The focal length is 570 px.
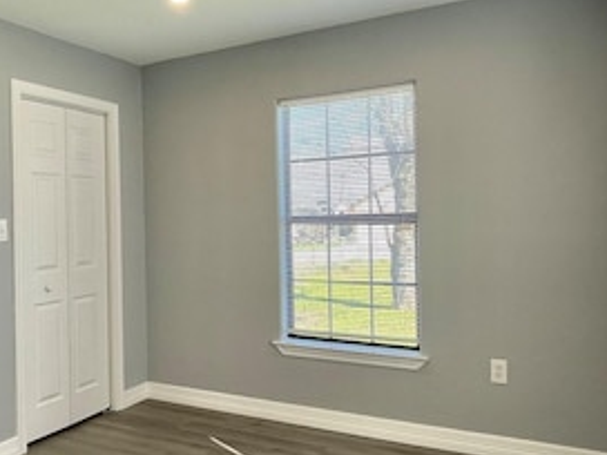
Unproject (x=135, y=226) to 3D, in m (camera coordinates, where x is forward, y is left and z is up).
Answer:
(4.13, 1.30, 0.01)

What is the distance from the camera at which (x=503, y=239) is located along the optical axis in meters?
3.35

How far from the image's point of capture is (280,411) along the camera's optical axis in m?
3.83

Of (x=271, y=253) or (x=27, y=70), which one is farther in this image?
(x=271, y=253)

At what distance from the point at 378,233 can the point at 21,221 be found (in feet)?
7.15

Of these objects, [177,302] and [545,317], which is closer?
[545,317]

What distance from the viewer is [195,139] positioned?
4.02 metres

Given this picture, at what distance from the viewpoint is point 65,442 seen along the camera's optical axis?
332 centimetres

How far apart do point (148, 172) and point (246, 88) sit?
1015 mm

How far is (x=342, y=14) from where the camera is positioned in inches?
135

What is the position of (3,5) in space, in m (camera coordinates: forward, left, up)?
(2.81, 1.64, 1.21)

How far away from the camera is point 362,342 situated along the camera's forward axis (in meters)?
3.70

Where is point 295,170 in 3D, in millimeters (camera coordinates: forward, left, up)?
(3843, 89, 388)

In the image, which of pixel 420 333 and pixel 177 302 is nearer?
pixel 420 333

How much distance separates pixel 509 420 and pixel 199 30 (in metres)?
2.89

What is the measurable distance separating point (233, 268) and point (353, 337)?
0.93 metres

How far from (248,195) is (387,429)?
1708mm

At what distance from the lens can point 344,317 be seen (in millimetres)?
3747

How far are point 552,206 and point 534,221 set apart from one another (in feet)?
0.38

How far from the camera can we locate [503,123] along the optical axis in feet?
10.9

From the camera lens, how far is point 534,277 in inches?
130
